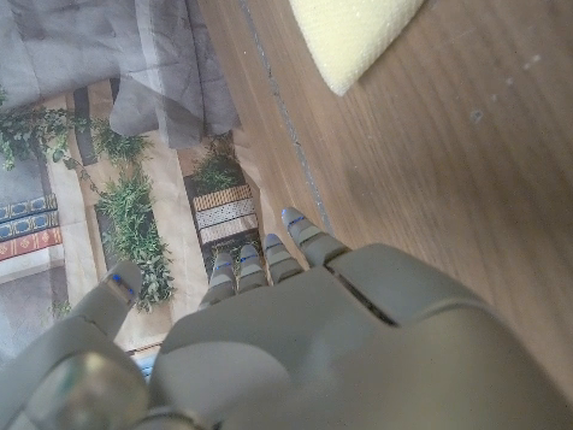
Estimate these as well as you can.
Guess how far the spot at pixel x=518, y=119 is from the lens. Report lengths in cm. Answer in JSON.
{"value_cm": 10.7}
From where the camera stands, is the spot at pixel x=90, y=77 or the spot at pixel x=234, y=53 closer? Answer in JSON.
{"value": "spot at pixel x=234, y=53"}
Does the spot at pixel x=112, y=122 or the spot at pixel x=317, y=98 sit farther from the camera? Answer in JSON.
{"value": "spot at pixel x=112, y=122"}
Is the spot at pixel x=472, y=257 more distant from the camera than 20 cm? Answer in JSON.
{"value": false}
